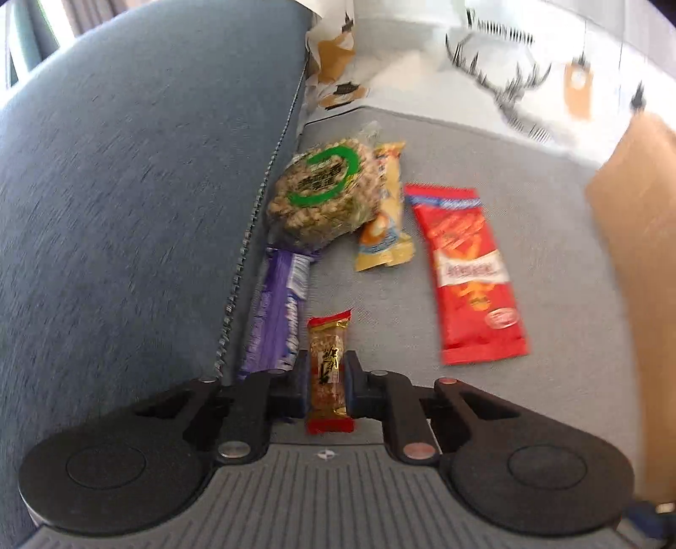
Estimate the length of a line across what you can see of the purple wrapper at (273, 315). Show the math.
Real size ≈ 2.5 cm
Edges: (256, 311), (298, 322)
Apparent size = sqrt((298 - 256)^2 + (322 - 311)^2) = 43 px
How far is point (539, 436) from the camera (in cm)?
5.6
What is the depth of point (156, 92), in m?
0.10
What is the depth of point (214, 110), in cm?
12.5
